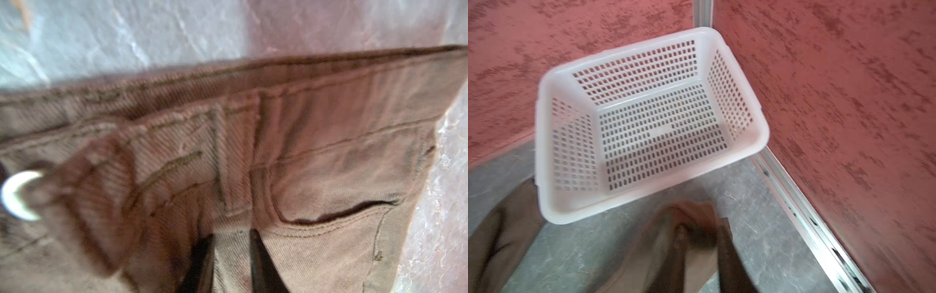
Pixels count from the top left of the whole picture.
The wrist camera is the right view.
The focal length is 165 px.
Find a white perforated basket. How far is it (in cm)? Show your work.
Position in the image: (541, 126)
Edge pixels: (535, 154), (746, 78)
Span in the image = √((746 − 535)² + (154 − 78)²) = 224 px
Real span ≈ 35.6 cm
Depth = focal length × real span / span in the image = 165 × 35.6 / 224 = 26.2 cm
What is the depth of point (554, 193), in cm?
23.6
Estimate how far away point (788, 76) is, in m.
0.268
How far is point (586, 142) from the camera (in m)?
0.328
